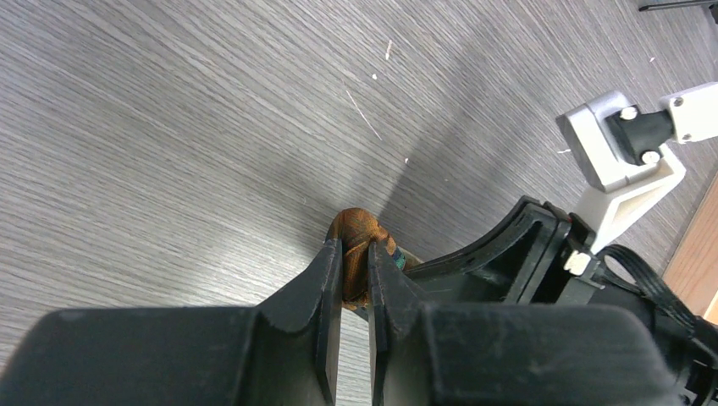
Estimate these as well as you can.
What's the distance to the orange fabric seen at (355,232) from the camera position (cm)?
around 14.0 centimeters
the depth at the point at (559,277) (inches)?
around 6.2 inches
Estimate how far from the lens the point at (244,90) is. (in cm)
around 18.3 centimeters
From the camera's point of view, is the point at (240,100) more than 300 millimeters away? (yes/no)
no
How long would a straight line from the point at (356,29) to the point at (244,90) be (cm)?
around 7.1 centimeters
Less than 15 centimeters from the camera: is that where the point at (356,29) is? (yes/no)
no
